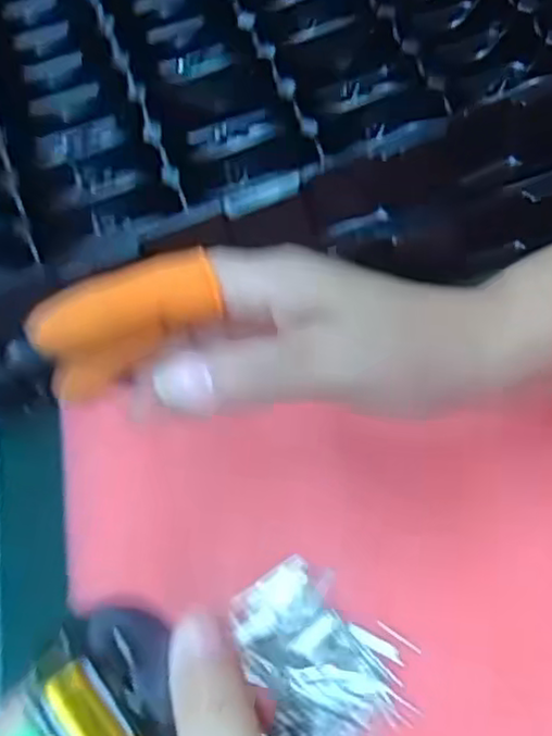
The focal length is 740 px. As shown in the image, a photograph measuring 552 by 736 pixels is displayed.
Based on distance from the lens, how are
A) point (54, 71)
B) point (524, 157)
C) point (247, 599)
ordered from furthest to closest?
point (54, 71), point (524, 157), point (247, 599)

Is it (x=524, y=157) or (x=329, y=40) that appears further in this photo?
(x=329, y=40)

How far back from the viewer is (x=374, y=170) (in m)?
0.364

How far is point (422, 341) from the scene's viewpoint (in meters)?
0.258

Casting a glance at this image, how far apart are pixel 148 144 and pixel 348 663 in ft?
0.873

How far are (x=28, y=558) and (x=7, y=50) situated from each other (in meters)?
0.286

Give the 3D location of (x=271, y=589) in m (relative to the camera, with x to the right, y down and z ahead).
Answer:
(0.000, 0.096, 0.324)

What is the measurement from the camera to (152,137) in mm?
387

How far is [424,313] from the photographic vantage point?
0.262m

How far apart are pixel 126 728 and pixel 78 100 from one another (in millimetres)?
355

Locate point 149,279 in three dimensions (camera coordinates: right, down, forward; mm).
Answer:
(-39, -29, 252)

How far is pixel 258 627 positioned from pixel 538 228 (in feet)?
0.807

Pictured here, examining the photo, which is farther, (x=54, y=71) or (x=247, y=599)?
(x=54, y=71)

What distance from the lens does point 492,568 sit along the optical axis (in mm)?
312

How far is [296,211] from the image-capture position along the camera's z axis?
1.200ft

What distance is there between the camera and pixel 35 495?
44.3 centimetres

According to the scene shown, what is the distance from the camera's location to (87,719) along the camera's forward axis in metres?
0.215

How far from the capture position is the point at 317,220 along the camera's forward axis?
0.370m

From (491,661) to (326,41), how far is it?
1.093 feet

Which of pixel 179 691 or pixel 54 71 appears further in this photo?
pixel 54 71

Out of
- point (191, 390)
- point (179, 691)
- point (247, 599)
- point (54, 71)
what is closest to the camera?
point (179, 691)

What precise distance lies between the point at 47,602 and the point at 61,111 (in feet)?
0.887

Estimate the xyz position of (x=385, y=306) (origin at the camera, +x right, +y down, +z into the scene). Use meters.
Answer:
(0.040, -0.022, 0.258)
